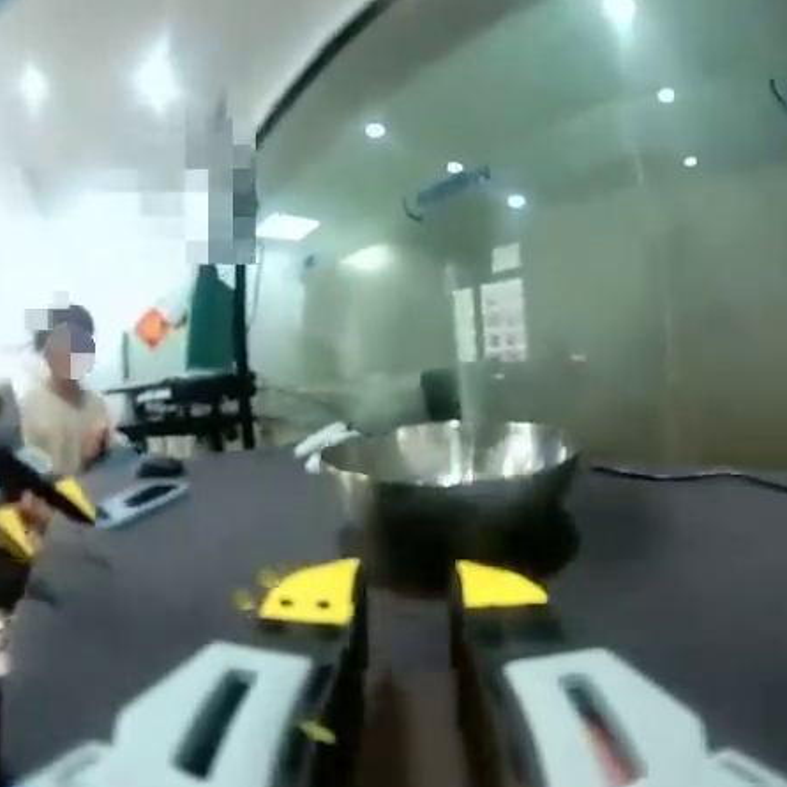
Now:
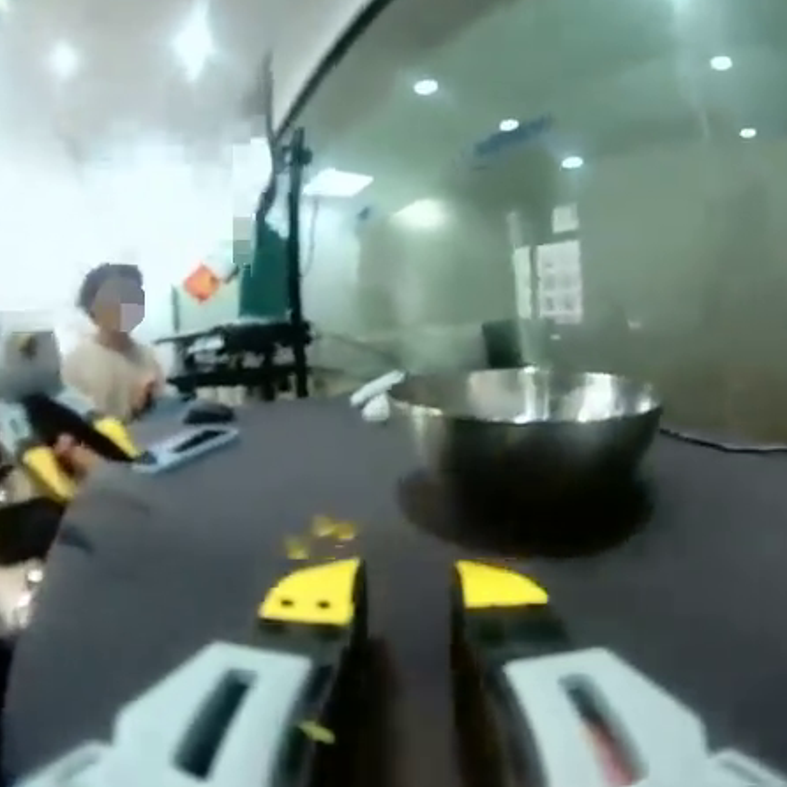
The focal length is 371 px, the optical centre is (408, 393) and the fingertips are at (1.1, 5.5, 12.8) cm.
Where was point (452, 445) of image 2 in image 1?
[378, 507]
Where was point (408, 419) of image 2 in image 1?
[337, 482]
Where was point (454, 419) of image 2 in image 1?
[379, 483]
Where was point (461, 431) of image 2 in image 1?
[385, 495]
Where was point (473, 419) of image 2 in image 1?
[397, 483]
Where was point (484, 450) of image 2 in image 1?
[408, 510]
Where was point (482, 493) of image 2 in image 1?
[405, 546]
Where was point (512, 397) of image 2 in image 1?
[439, 452]
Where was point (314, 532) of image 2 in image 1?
[261, 584]
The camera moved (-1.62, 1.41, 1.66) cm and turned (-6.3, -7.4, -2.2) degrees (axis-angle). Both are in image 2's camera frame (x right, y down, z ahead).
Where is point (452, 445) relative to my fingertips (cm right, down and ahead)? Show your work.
In image 1: (378, 507)
Lens distortion: too large to triangulate
Estimated depth ~ 19.6 cm
Right of the camera = (x - centre x) * depth / focal length = (452 - 408) * 19.6 / 371 = 2.3 cm
Down from the camera = (y - centre y) * depth / focal length = (445 - 393) * 19.6 / 371 = 2.7 cm
From the fingertips = (right, down, depth) - fingertips = (2.3, 2.7, 19.6) - (1.1, 5.5, 12.8) = (1.2, -2.8, 6.8) cm
Between the fingers? no
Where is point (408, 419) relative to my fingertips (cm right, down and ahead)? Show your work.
In image 1: (337, 482)
Lens distortion: too large to triangulate
Estimated depth ~ 21.8 cm
Right of the camera = (x - centre x) * depth / focal length = (408 - 408) * 21.8 / 371 = 0.0 cm
Down from the camera = (y - centre y) * depth / focal length = (419 - 393) * 21.8 / 371 = 1.5 cm
From the fingertips = (right, down, depth) - fingertips = (0.0, 1.5, 21.8) - (1.1, 5.5, 12.8) = (-1.1, -4.0, 9.0) cm
Between the fingers? no
